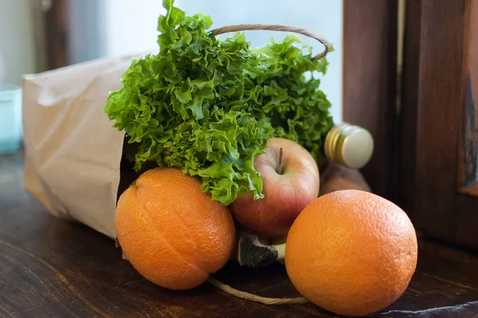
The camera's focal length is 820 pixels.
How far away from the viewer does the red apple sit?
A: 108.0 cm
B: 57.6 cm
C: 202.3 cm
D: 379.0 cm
B

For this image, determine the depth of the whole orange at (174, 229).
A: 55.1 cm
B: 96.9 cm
A

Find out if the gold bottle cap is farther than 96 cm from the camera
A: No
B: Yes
A

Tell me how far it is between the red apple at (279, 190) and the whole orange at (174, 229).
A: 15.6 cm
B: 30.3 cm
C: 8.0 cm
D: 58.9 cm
C

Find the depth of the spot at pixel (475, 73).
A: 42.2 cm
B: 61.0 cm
B

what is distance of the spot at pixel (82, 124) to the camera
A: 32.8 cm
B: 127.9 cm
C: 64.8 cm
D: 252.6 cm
C

